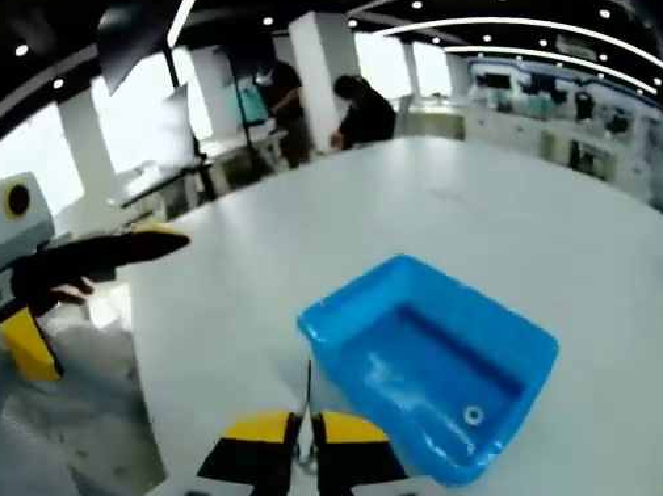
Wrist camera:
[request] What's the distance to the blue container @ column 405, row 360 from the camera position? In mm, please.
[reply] The depth is 213 mm.
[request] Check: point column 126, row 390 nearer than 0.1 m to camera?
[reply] No.
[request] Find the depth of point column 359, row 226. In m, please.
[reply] It's about 0.436 m away.
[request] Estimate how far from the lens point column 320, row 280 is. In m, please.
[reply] The depth is 0.329 m.
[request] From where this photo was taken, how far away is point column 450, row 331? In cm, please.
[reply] Close to 22.3 cm.
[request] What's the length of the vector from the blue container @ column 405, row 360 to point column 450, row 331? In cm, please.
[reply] About 5.0 cm apart.
